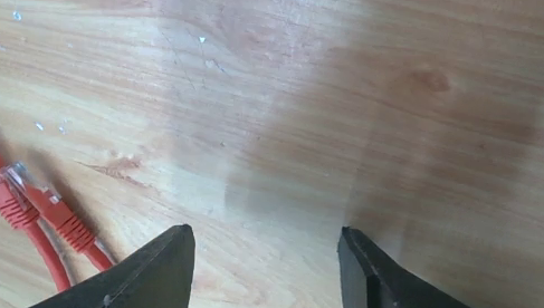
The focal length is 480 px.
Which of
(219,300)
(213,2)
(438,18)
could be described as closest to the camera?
(438,18)

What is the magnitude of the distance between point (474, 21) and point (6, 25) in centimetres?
14.7

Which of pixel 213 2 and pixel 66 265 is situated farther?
pixel 66 265

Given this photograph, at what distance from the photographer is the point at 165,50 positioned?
0.145m

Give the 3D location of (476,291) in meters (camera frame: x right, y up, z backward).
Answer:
(0.061, -0.041, -0.139)

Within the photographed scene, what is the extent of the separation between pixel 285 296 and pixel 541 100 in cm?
10.5

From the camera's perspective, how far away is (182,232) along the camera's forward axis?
136 millimetres

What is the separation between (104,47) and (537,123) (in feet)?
0.410

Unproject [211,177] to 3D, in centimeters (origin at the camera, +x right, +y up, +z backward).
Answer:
(-2.0, -0.8, -16.0)

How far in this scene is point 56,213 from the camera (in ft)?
0.607

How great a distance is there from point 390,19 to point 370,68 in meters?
0.013

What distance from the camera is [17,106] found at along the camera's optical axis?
0.592 ft

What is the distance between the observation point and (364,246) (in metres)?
0.121

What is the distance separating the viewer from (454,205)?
13.1 centimetres

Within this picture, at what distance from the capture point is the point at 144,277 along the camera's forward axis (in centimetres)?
9.9

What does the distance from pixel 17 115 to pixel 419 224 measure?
0.150 meters

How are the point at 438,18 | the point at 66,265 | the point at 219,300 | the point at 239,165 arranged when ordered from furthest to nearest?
the point at 66,265, the point at 219,300, the point at 239,165, the point at 438,18

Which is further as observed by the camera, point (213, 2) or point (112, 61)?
point (112, 61)

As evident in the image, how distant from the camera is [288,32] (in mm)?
128

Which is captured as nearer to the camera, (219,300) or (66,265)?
(219,300)

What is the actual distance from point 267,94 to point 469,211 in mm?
65

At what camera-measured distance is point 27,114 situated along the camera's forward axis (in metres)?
0.180

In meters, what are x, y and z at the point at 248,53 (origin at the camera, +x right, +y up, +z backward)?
(-0.006, 0.028, -0.135)
